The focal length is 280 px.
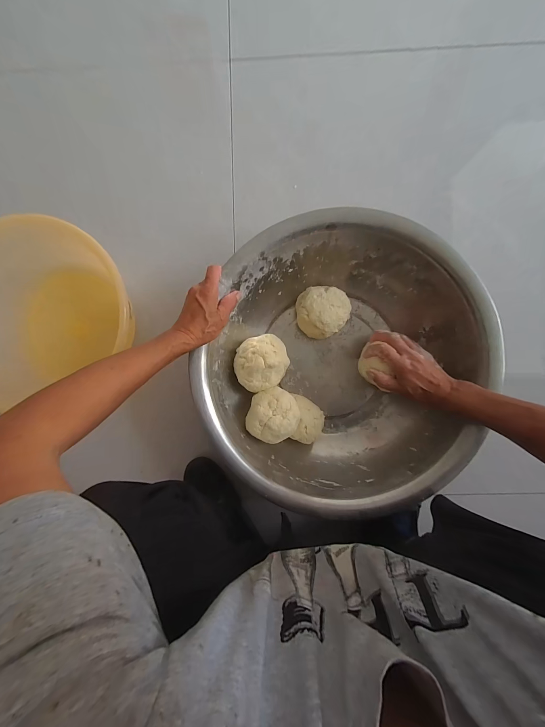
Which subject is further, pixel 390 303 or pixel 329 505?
pixel 390 303

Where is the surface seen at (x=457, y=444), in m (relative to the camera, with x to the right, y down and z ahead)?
(0.260, 0.113, 0.394)

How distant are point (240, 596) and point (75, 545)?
0.132 meters

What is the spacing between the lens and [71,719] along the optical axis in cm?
10.2

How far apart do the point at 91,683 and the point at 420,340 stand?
519 mm

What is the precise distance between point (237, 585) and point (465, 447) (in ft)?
1.123

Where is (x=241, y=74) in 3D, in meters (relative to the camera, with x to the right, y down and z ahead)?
(-0.056, -0.526, 0.509)

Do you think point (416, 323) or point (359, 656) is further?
point (416, 323)

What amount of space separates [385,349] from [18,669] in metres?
0.417

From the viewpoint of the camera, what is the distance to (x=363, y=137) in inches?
19.80

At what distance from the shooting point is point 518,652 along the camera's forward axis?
150 millimetres

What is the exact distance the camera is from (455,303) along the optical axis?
414 mm

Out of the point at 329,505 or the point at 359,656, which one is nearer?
the point at 359,656

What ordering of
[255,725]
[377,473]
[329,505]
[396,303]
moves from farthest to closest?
[396,303]
[377,473]
[329,505]
[255,725]

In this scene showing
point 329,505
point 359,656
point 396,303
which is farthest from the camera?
point 396,303

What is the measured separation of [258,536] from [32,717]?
42.1 cm

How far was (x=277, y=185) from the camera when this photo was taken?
52.4 cm

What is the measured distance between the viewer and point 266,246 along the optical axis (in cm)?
39.5

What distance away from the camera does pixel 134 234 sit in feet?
1.678

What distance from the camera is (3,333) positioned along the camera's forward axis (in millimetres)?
454

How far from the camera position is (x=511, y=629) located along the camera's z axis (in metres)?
0.158

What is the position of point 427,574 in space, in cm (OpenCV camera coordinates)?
(11.6, 15.8, 21.0)

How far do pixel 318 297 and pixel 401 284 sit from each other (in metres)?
0.140
